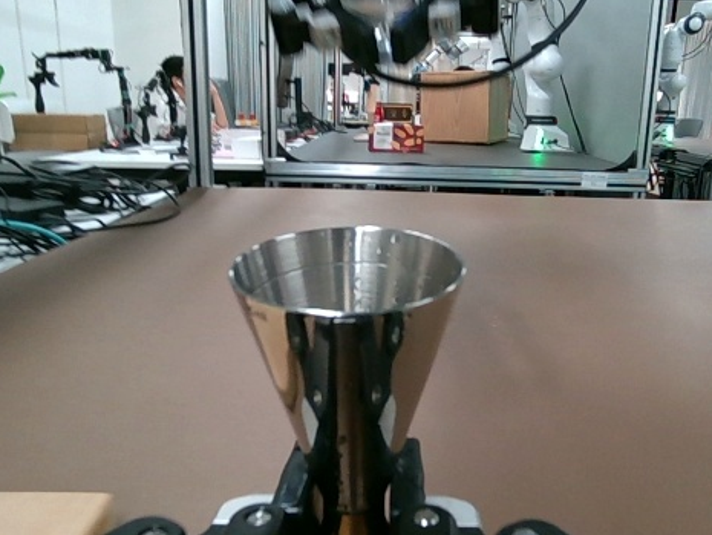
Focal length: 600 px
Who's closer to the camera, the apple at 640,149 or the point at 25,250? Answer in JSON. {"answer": null}
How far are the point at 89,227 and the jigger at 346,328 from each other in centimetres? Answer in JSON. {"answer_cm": 87.3}
